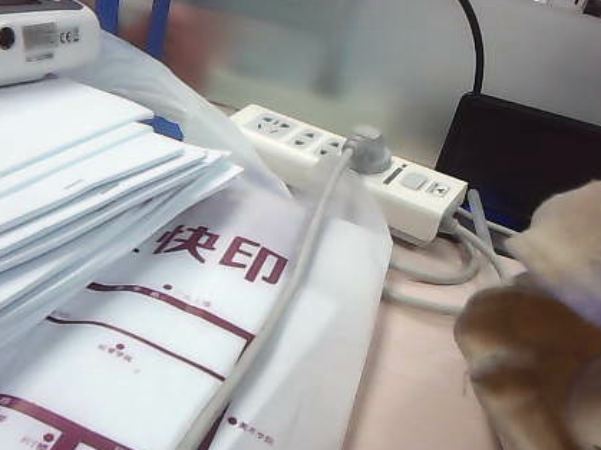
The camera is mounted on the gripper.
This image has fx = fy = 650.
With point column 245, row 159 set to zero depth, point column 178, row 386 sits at -19.8 cm.
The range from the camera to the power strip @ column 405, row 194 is 47.8 cm.
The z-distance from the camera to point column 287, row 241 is 38.7 cm.
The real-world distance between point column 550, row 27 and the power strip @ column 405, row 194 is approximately 22.4 cm.
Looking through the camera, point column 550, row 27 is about 58.1 cm away.
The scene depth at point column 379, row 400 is 33.7 cm.
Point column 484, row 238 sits 52.0 cm from the camera.
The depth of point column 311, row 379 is 31.1 cm.
